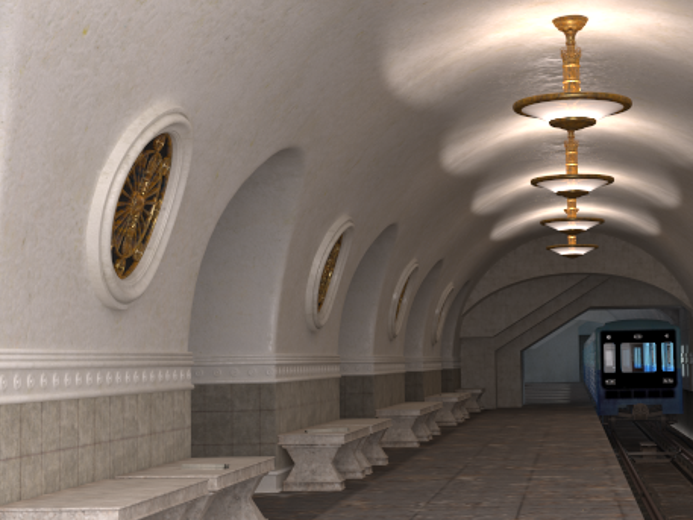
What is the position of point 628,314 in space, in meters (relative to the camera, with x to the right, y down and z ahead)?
(11.51, 2.23, 54.15)

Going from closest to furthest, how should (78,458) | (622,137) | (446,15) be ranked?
(78,458) → (446,15) → (622,137)

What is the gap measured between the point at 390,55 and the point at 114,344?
12.6ft

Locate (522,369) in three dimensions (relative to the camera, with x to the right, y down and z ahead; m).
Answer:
(4.46, 2.77, 33.85)

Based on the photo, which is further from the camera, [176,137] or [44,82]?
[176,137]

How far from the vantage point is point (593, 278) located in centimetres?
3164

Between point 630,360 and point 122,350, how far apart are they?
26.9 m

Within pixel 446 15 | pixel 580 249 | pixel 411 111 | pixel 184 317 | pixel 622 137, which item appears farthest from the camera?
pixel 580 249

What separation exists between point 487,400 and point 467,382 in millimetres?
638

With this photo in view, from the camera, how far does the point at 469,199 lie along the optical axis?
19.8 metres

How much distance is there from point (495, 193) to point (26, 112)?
587 inches

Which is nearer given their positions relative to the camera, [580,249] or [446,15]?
[446,15]

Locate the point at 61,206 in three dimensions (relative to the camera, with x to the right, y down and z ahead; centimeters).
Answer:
(-143, -27, 696)

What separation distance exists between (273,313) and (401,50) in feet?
9.21

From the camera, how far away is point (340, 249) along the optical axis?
14.2m

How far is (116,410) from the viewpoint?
7.99m

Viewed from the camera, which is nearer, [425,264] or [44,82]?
[44,82]

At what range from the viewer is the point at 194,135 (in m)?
8.50

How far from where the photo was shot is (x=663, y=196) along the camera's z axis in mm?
20735

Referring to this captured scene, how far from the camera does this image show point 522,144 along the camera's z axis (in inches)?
682

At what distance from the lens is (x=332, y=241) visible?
1337cm

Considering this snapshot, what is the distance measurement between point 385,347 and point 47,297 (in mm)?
12519

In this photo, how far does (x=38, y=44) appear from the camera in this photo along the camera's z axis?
19.9ft
